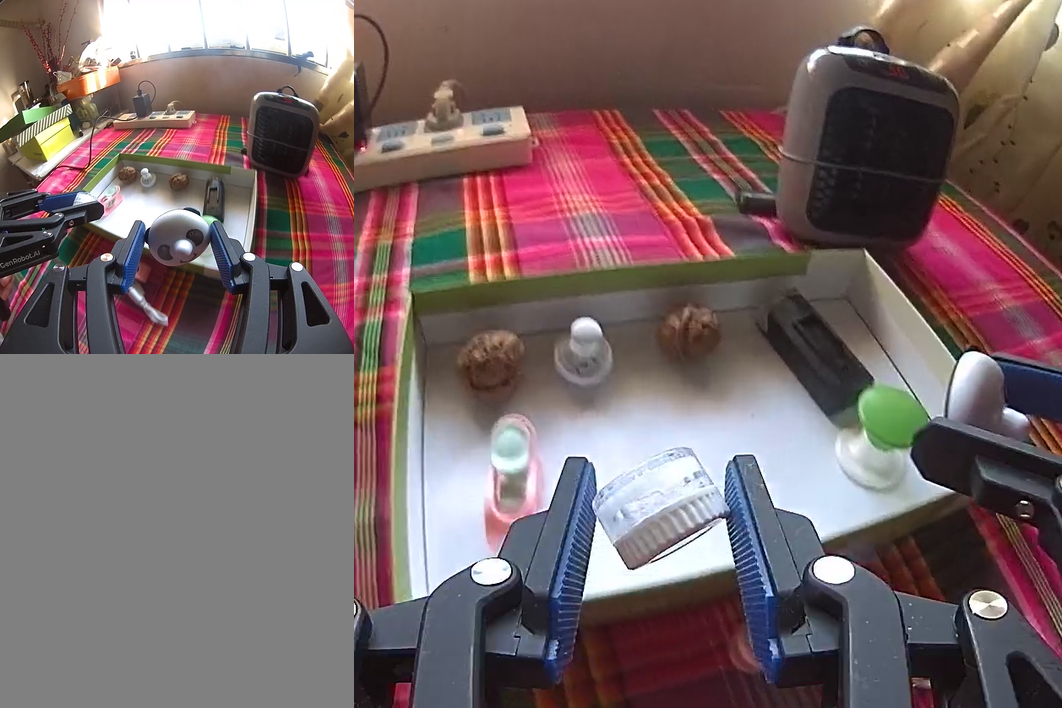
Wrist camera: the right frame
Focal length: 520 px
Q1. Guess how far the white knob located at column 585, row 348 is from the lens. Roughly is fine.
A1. Approximately 22 centimetres.

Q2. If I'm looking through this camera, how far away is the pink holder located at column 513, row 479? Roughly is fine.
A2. It's roughly 17 centimetres from the lens.

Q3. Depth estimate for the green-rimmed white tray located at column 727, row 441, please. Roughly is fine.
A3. The depth is 22 centimetres.

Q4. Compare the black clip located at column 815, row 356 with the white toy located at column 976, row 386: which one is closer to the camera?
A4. It looks like the white toy is nearer.

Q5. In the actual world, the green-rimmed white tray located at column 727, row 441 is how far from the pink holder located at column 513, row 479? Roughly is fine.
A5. The distance is about 9 centimetres.

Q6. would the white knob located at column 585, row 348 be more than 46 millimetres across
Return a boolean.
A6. False

